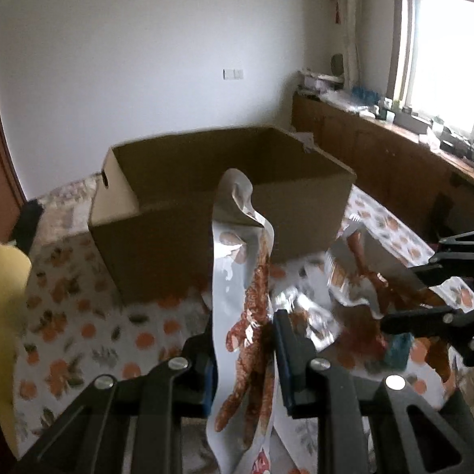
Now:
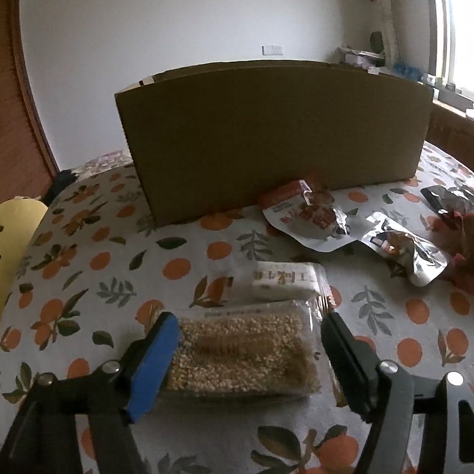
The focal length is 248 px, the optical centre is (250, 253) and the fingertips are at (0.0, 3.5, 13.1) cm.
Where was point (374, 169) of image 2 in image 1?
[294, 248]
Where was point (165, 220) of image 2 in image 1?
[132, 300]
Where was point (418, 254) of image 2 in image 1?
[311, 331]
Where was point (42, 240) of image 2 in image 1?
[34, 303]
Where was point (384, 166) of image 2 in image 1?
[303, 244]
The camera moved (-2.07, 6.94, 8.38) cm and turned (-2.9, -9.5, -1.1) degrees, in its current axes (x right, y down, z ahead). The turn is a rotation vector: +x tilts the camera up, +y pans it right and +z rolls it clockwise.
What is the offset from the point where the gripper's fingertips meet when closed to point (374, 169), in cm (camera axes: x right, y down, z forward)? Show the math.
In image 1: (294, 248)
Lens distortion: too large to triangulate
Depth by eye ~ 23.1 cm
Right of the camera ~ 13.4 cm
Down from the camera ~ -9.0 cm
From the fingertips = (right, down, depth) - fingertips = (13.4, -9.0, 23.1) - (0.0, 3.5, 13.1) = (13.4, -12.5, 10.0) cm
Between the fingers? no
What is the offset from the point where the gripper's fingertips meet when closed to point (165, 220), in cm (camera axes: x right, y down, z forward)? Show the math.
In image 1: (132, 300)
Lens distortion: too large to triangulate
Depth by eye ~ 20.9 cm
Right of the camera ~ -7.5 cm
Down from the camera ~ -3.0 cm
From the fingertips = (right, down, depth) - fingertips = (-7.5, -3.0, 20.9) - (0.0, 3.5, 13.1) = (-7.5, -6.5, 7.8) cm
Between the fingers? no
